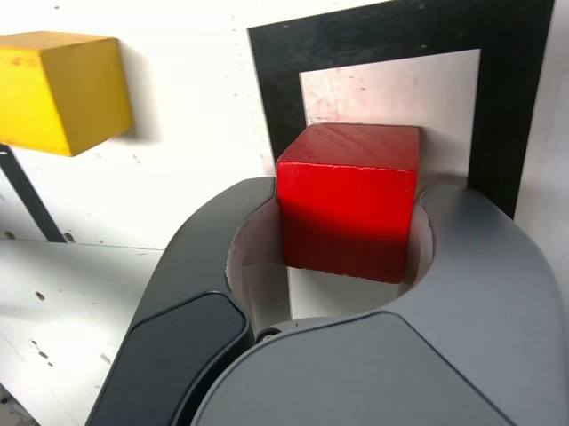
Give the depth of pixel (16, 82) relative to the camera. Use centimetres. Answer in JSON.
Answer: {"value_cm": 12.7}
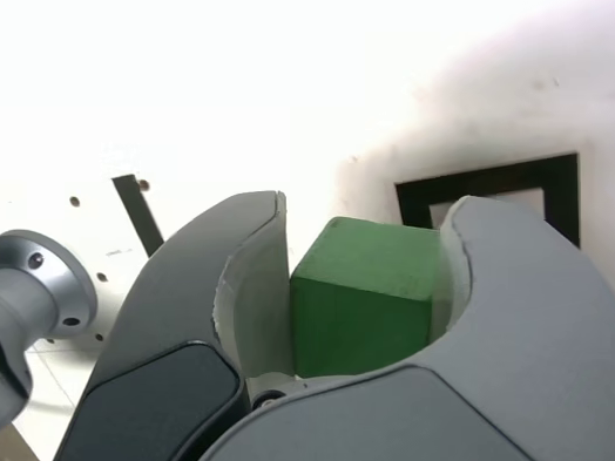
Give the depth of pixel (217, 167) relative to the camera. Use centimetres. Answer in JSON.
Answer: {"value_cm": 29.8}
